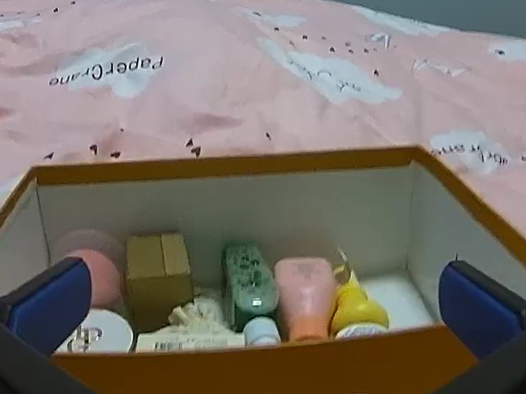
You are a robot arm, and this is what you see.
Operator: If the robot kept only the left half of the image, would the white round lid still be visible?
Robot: yes
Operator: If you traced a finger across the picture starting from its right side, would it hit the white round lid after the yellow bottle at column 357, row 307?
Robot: yes
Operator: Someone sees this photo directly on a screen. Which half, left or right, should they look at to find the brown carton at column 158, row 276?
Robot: left
